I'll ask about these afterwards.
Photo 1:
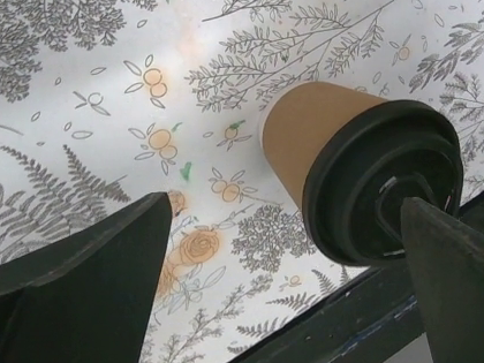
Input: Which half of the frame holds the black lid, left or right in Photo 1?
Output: Right.
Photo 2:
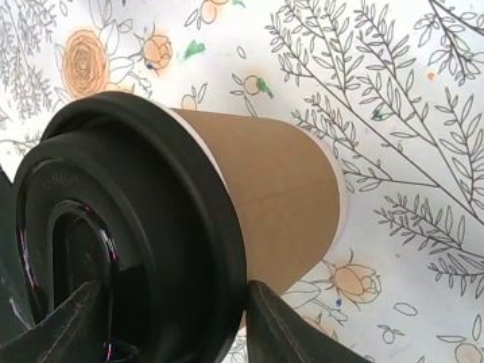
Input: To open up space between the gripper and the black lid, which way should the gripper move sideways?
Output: Right.
